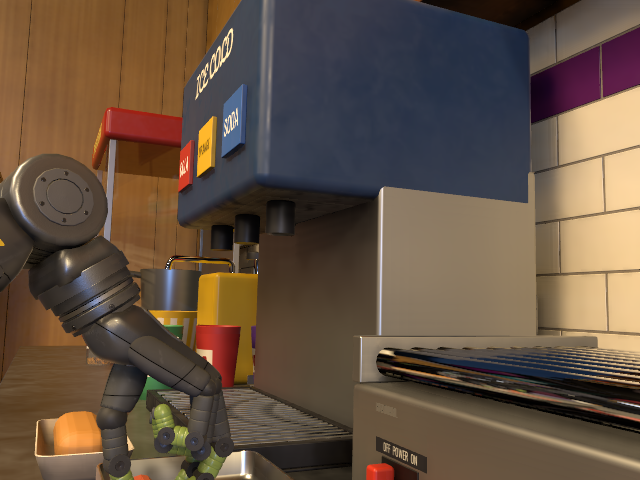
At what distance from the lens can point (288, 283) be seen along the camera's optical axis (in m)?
0.94

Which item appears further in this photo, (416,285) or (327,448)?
(416,285)

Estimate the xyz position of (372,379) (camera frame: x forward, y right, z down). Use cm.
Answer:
(51.3, 4.5, 11.9)

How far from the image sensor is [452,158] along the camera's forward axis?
748 millimetres

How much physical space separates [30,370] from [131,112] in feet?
2.67

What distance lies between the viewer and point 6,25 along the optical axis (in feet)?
8.76

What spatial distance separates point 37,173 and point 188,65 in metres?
2.76

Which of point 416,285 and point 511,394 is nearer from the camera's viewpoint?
point 511,394

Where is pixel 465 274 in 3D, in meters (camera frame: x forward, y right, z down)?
(0.741, 0.179, 0.042)

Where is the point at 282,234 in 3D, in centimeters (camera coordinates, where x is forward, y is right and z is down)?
(73.8, -4.6, -0.7)

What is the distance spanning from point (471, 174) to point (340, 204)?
0.17 meters

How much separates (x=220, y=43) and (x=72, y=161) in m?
0.46

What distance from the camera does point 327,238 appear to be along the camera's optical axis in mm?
824

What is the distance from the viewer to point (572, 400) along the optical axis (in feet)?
1.06

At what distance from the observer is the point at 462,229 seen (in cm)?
74.5

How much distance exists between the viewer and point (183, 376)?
426mm

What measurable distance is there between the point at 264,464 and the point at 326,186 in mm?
298

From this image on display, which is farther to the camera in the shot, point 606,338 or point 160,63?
point 160,63

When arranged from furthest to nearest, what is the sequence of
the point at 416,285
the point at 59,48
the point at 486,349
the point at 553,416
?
the point at 59,48
the point at 416,285
the point at 486,349
the point at 553,416

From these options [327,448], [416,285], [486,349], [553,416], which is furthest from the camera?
[416,285]

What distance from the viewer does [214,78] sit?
84.7cm

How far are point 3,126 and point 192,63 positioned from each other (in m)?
0.92

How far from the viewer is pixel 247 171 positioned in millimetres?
672
